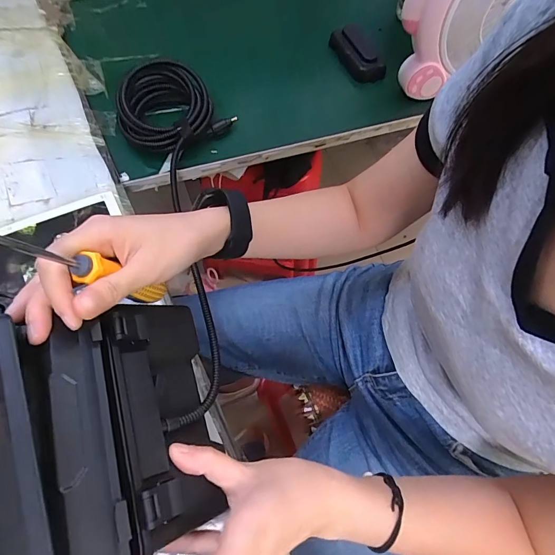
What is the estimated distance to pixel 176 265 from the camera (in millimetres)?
276

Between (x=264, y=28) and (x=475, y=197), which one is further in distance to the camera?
(x=264, y=28)

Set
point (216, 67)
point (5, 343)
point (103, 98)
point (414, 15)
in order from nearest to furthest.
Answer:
point (5, 343)
point (414, 15)
point (103, 98)
point (216, 67)

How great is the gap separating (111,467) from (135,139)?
15.13 inches

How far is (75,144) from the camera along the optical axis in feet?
1.49

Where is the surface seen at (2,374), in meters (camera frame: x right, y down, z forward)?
(-0.147, 0.052, 0.193)

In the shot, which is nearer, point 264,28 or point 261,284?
point 261,284

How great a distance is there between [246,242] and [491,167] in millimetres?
196

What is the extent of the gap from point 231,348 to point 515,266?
1.430 feet

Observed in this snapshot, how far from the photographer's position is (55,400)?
0.22m

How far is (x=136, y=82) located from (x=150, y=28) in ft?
0.84

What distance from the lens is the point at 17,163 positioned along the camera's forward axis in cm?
43.7

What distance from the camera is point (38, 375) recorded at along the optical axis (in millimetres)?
221

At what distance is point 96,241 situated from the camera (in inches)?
9.53

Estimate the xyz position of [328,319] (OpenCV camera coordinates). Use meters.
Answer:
(0.076, 0.063, 0.540)

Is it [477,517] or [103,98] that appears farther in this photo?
[103,98]

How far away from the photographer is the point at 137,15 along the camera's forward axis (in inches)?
23.42

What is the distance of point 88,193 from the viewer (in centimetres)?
42.5

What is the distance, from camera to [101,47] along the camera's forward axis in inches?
24.40

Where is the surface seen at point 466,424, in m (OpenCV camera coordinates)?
(0.196, 0.153, 0.377)

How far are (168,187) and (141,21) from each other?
1.126 feet

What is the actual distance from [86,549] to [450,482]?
293 millimetres

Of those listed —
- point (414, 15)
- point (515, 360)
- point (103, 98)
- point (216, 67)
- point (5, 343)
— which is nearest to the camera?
point (5, 343)
